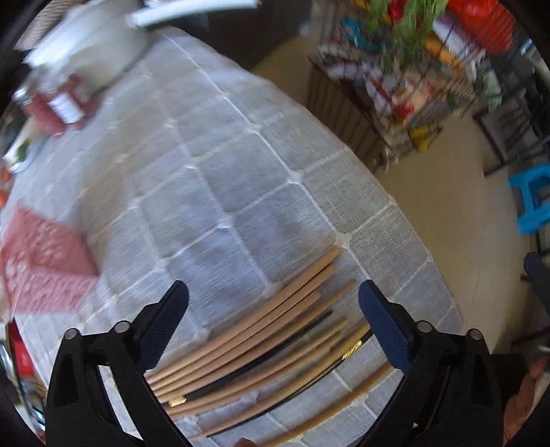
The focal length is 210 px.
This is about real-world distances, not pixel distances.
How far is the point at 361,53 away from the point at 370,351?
44.0 centimetres

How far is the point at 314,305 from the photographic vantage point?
0.529 feet

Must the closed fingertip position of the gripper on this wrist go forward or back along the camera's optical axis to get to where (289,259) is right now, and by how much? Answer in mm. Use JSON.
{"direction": "forward", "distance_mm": 41}

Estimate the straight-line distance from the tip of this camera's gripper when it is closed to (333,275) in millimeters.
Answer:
63

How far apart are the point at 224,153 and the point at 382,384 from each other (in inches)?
10.89

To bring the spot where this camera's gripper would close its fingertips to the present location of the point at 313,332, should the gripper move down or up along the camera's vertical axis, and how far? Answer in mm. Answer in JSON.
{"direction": "down", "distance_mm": 53}

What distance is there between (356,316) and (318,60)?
0.503m

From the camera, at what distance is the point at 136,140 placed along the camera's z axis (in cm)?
19.8

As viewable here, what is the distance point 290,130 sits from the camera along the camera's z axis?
204mm

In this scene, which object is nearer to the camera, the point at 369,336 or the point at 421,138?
the point at 369,336

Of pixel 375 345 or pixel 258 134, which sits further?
pixel 258 134

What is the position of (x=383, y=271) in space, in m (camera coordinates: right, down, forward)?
(0.097, 0.041, 0.169)

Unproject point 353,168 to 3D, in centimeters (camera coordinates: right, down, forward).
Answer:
(7.8, -5.6, 19.6)

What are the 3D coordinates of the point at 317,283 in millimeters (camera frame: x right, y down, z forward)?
(34, 47, 163)

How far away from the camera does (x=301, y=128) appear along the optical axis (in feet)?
0.673

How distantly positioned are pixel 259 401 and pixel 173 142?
267 millimetres

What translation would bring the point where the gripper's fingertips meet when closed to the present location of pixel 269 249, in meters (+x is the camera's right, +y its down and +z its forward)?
(-0.004, -0.014, 0.043)

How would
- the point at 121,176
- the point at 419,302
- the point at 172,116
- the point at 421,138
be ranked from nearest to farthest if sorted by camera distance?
the point at 419,302 → the point at 121,176 → the point at 172,116 → the point at 421,138

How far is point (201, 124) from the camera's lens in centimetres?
20.4

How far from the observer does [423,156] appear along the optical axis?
604 mm

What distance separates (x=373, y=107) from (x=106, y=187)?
0.445 m

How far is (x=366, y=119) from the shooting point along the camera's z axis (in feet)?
1.148

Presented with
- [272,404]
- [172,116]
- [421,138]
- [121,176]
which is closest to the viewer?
[272,404]

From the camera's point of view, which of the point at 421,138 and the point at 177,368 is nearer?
the point at 177,368

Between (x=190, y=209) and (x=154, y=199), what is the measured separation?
0.042 m

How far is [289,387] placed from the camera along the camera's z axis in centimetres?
13.8

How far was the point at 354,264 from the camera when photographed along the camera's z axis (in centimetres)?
17.0
